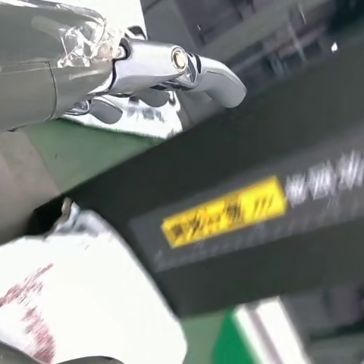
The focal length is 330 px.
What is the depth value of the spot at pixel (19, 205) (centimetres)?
Around 25.4 cm.
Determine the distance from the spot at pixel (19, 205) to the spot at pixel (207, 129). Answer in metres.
0.165 m or so.
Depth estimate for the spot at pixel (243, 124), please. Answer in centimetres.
Estimated at 19.2 cm.
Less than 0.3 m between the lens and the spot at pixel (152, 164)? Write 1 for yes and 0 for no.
1
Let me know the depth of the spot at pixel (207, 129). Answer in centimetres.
Maybe 20.0 cm.
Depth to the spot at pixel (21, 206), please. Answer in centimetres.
The depth is 25.5 cm.
